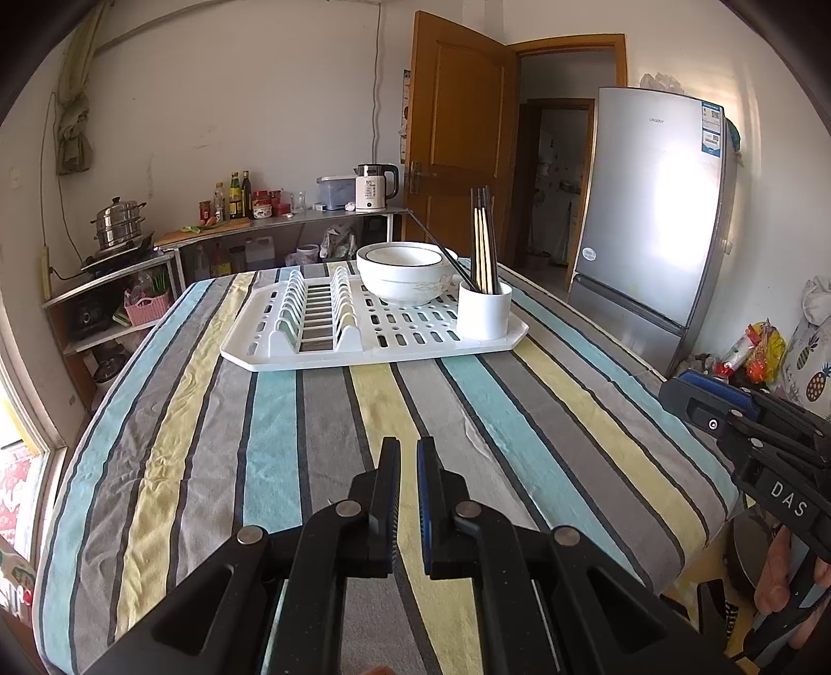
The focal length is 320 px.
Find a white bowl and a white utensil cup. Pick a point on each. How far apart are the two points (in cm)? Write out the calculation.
White bowl: at (405, 272), depth ≈ 41.6 cm
White utensil cup: at (483, 315), depth ≈ 38.0 cm
Offset in the image plane ≈ 11.4 cm
Depth offset = 41.6 - 38.0 = 3.6 cm
Total distance = sqrt(offset in the image plane^2 + depth offset^2) = sqrt(11.4^2 + 3.6^2) = 12.0 cm
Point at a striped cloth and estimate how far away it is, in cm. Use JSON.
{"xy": [555, 430], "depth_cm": 27.9}
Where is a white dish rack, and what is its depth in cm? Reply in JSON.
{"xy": [295, 324], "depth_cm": 40.0}
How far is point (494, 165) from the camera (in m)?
1.671
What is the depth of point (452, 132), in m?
1.414
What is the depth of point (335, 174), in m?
1.570
